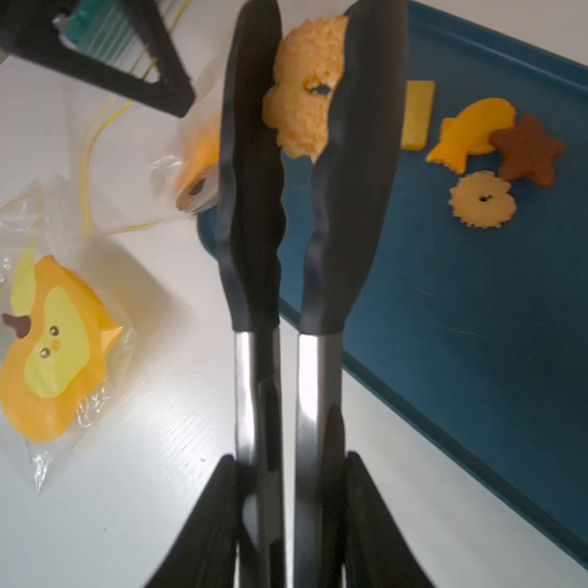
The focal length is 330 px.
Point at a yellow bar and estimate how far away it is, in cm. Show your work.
Pixel: (418, 114)
Opposite edges: (415, 151), (421, 80)
Span in pixels = sqrt((421 - 415)^2 + (151 - 80)^2) = 71 px
Real span ≈ 5.6 cm
Depth = focal length * real span / span in pixels = 330 * 5.6 / 71 = 26.0 cm
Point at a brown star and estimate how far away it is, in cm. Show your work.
Pixel: (526, 150)
Opposite edges: (514, 180), (536, 117)
Span in pixels = sqrt((536 - 514)^2 + (180 - 117)^2) = 67 px
Real span ≈ 4.8 cm
Depth = focal length * real span / span in pixels = 330 * 4.8 / 67 = 23.6 cm
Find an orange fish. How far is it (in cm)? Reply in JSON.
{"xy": [473, 130], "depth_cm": 24.5}
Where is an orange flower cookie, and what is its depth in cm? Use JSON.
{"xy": [308, 91], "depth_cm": 8.2}
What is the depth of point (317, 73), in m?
0.080
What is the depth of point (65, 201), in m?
0.334
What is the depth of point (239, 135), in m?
0.082
